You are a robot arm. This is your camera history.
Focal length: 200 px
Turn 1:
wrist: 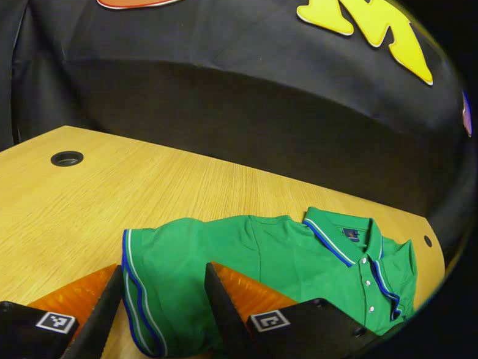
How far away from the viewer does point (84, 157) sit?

9.2 inches.

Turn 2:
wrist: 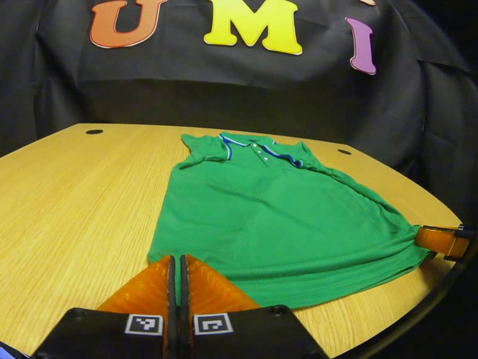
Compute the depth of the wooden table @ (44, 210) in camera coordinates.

5.8 inches.

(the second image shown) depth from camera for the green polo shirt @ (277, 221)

8.9 inches.

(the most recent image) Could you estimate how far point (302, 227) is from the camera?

8.8 inches.

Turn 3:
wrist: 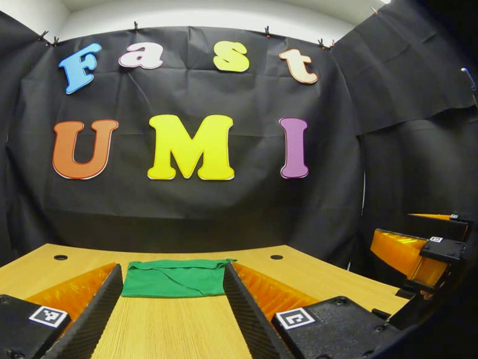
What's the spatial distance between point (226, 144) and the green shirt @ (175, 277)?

21.6 inches.

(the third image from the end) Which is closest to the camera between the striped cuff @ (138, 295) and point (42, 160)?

The striped cuff @ (138, 295).

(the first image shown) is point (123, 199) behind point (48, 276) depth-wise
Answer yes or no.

Yes.

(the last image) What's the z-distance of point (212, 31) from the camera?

29.8 inches.

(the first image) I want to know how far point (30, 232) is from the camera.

4.0 inches.

